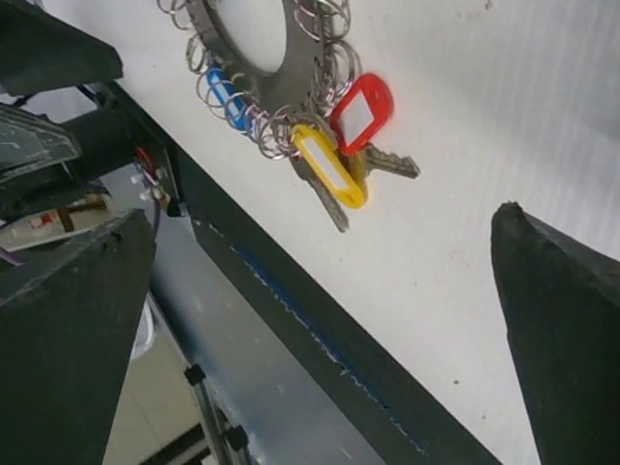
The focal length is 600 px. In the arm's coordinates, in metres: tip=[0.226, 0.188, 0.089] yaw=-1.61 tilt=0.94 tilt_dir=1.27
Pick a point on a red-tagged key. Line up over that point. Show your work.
Red-tagged key: pixel (363, 110)
Going straight down, the gripper lands at: (509, 116)
Gap right in the picture ~ -0.066 m
Gap up in the picture ~ -0.033 m
Picture right, in the arm's axes = (cos(yaw), sin(yaw)) = (cos(-1.61), sin(-1.61)) = (-0.039, -0.999)
Picture up, in the arm's axes = (-sin(yaw), cos(yaw)) = (0.999, -0.039)
Move = gap right * picture right + gap up * picture up = -0.066 * (-0.039, -0.999) + (-0.033) * (0.999, -0.039) = (-0.030, 0.067) m
New position = tip + move = (0.226, 0.188) + (-0.030, 0.067) = (0.196, 0.255) m
Length of the move = sqrt((-0.030)**2 + 0.067**2) = 0.073 m
Lined up before the move (within 0.02 m)? 0.073 >= 0.02, so no
